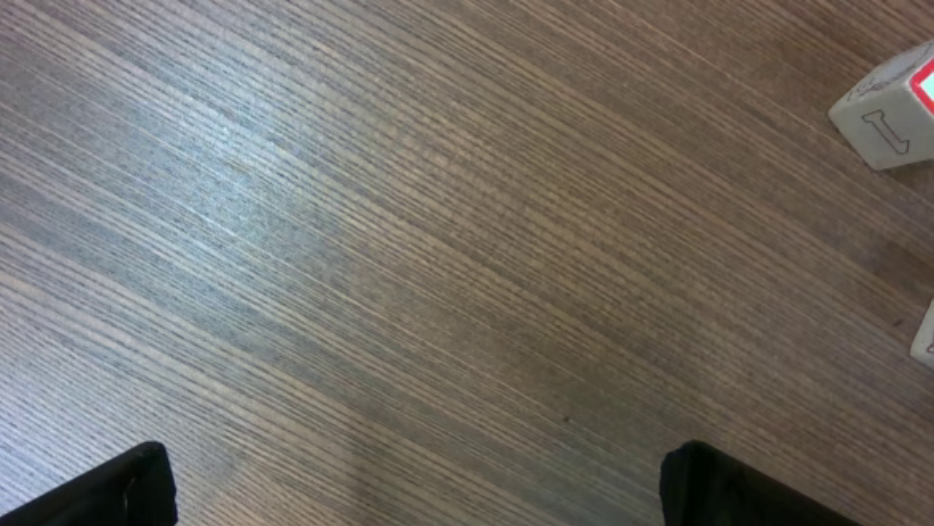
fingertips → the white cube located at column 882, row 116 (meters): 0.200
